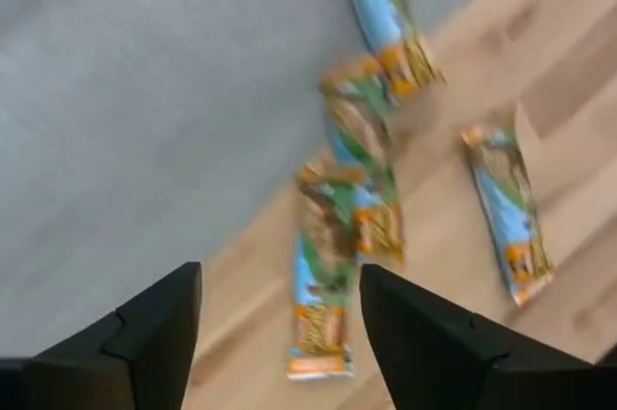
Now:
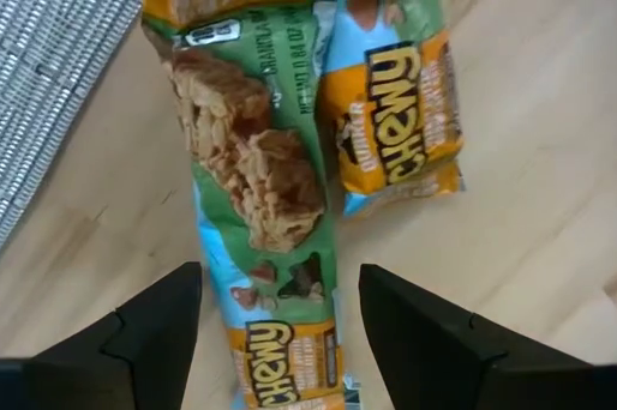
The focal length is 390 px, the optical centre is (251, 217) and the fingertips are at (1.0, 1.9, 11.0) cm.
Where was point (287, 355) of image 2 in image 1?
[324, 323]
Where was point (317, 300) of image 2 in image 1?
[340, 295]
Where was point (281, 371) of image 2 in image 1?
[320, 331]
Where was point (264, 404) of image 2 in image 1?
[309, 350]
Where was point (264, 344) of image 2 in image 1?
[315, 315]
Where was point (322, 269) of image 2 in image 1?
[345, 281]
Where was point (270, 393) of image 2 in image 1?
[314, 344]
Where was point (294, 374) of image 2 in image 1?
[325, 335]
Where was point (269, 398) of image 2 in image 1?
[312, 347]
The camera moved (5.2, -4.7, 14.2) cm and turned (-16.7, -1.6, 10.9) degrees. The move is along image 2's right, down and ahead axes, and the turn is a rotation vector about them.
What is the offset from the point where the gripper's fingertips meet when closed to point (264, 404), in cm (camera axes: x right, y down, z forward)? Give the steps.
In image 1: (309, 350)
Lens distortion: small
Without the rotation = (309, 350) rotated by (16.7, 1.6, -10.9) degrees = (330, 219)
Shift in y = 219 − 404 = -185 px
Pixels from centre = 219 − 217 = 2 px
Depth = (focal length × move down − pixels from centre × move ahead) ÷ shift = (390 × (-4.7) − 2 × 14.2) ÷ (-185) = (-1833 − 28.4) ÷ (-185) = -1861.4 ÷ (-185) = 10.1 cm
Right of the camera = (x − centre x) × depth ÷ focal length = (264 − 251) × 10.1 ÷ 390 = 0.3 cm
Down from the camera = (y − centre y) × depth ÷ focal length = (404 − 217) × 10.1 ÷ 390 = 4.8 cm
Offset = (right, down, depth) − fingertips = (0.3, 4.8, 10.1) − (1.0, 1.9, 11.0) = (-0.7, 2.9, -0.9) cm
Between the fingers? no
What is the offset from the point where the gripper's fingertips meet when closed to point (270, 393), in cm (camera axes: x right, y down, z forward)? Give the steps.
In image 1: (314, 344)
Lens distortion: small
Without the rotation = (314, 344) rotated by (16.7, 1.6, -10.9) degrees = (334, 213)
Shift in y = 213 − 393 = -180 px
Pixels from centre = 213 − 217 = -4 px
Depth = (focal length × move down − pixels from centre × move ahead) ÷ shift = (390 × (-4.7) − (-4) × 14.2) ÷ (-180) = (-1833 − (-56.8)) ÷ (-180) = -1776.2 ÷ (-180) = 9.9 cm
Right of the camera = (x − centre x) × depth ÷ focal length = (270 − 251) × 9.9 ÷ 390 = 0.5 cm
Down from the camera = (y − centre y) × depth ÷ focal length = (393 − 217) × 9.9 ÷ 390 = 4.5 cm
Offset = (right, down, depth) − fingertips = (0.5, 4.5, 9.9) − (1.0, 1.9, 11.0) = (-0.5, 2.6, -1.1) cm
Between the fingers? no
